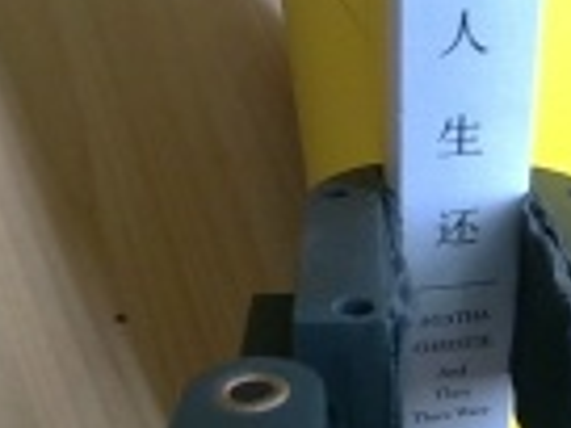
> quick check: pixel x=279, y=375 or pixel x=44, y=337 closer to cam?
pixel x=279, y=375
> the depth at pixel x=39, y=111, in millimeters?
164
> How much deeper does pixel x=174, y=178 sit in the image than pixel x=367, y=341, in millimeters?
111
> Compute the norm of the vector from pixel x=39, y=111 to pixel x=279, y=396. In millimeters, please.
110
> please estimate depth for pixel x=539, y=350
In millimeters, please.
83
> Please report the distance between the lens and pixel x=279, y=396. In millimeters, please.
67
